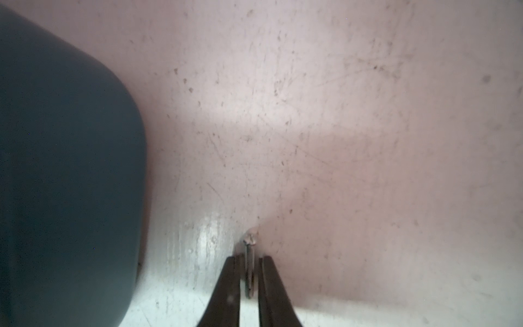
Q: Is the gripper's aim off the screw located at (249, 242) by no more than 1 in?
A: yes
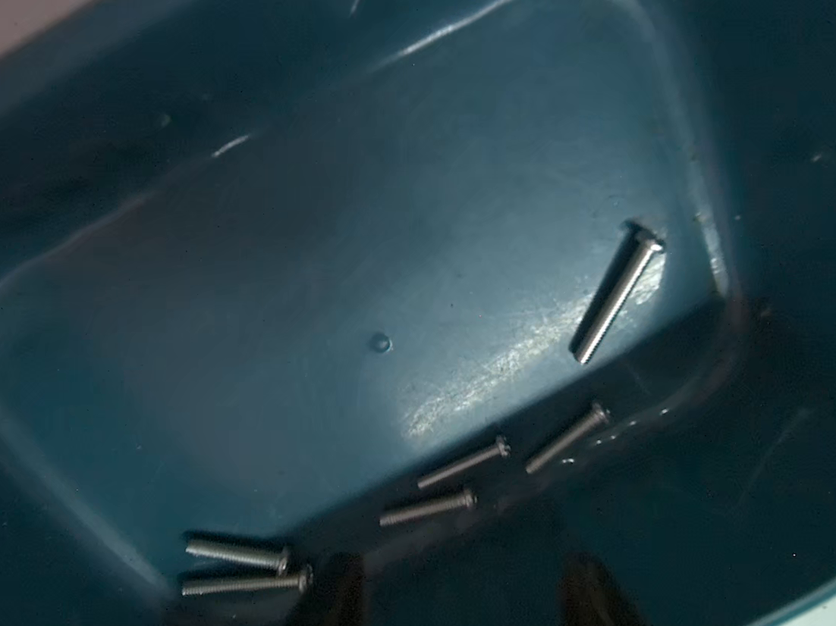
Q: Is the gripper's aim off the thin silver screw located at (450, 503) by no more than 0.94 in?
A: no
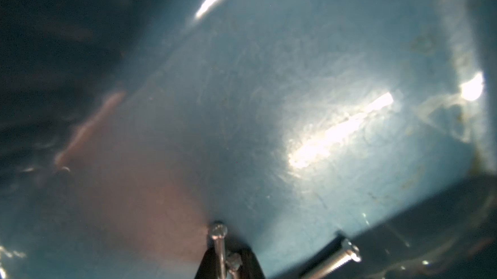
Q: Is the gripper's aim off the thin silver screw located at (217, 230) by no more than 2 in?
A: yes
